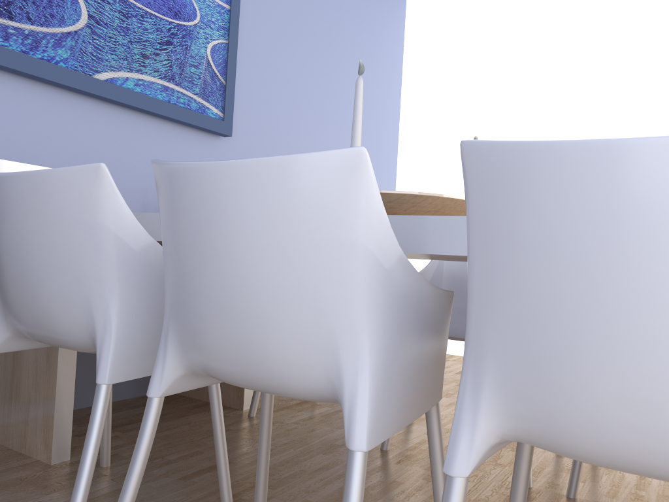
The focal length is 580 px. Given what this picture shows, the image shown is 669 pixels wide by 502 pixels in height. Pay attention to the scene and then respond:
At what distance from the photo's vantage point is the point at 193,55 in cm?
256

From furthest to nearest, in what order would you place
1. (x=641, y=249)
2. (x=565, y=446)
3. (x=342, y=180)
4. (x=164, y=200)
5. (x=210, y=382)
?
1. (x=210, y=382)
2. (x=164, y=200)
3. (x=342, y=180)
4. (x=565, y=446)
5. (x=641, y=249)

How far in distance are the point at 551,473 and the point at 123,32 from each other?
2.20 meters

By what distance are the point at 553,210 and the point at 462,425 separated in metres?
0.30

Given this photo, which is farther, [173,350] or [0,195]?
[0,195]

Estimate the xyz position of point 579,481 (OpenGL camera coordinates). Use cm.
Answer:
(69, -65, -164)

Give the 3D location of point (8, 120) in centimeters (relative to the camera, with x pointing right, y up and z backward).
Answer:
(-110, 44, -196)

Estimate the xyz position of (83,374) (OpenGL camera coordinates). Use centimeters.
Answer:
(-97, -48, -224)

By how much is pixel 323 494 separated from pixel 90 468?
26.8 inches

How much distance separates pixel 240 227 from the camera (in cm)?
86

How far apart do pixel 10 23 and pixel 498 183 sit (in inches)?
73.1

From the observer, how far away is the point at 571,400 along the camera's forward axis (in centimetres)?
65

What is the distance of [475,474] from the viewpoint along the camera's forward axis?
5.82 feet

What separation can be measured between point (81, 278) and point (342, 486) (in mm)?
929

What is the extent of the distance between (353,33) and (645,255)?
3.57 meters

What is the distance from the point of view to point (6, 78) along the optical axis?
6.39ft

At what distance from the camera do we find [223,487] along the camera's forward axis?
1405mm

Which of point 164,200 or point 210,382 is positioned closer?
point 164,200

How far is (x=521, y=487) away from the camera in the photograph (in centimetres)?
101

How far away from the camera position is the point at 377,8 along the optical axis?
409 cm

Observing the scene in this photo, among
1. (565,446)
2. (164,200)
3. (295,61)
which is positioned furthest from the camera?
(295,61)

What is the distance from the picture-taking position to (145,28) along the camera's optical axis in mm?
2337

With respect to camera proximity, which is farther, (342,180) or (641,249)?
(342,180)
